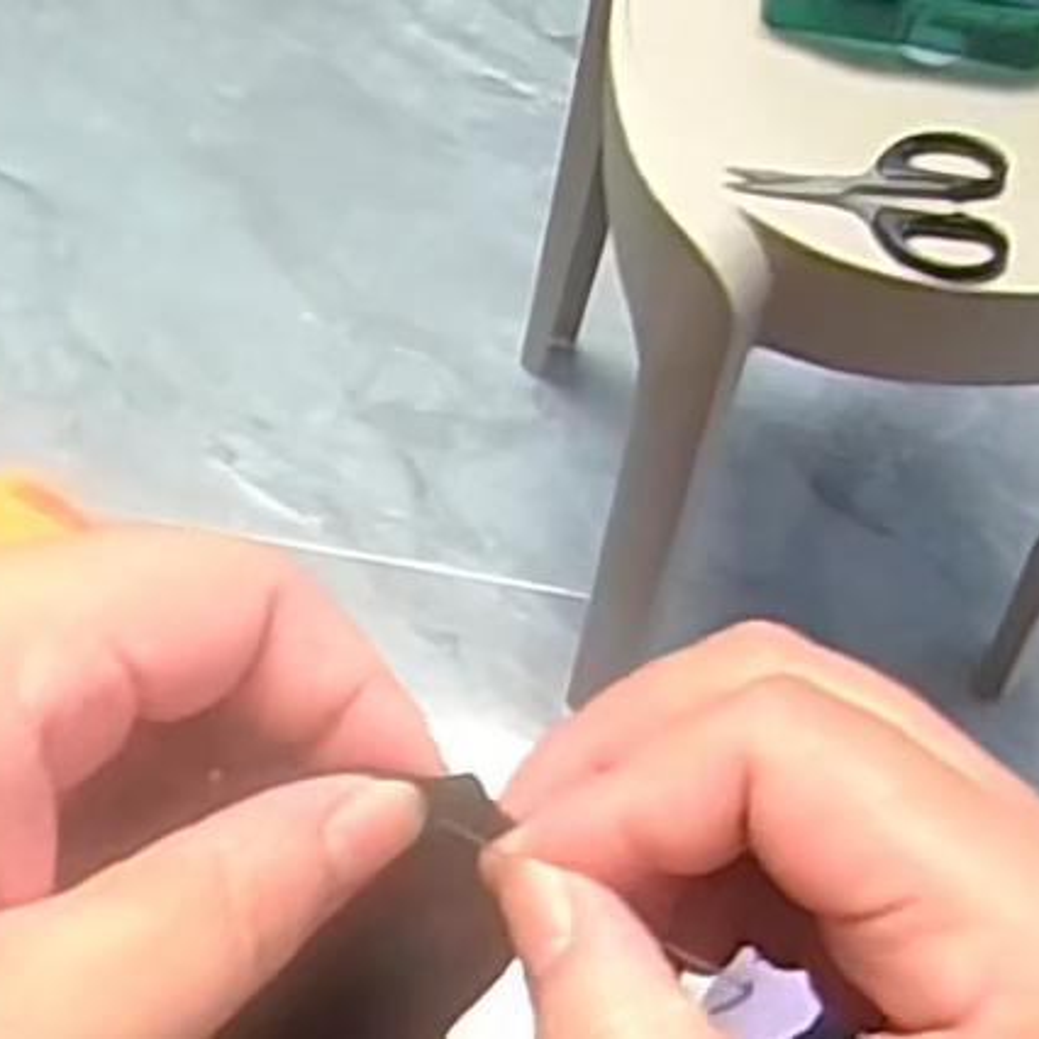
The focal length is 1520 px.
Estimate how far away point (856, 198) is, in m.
0.61
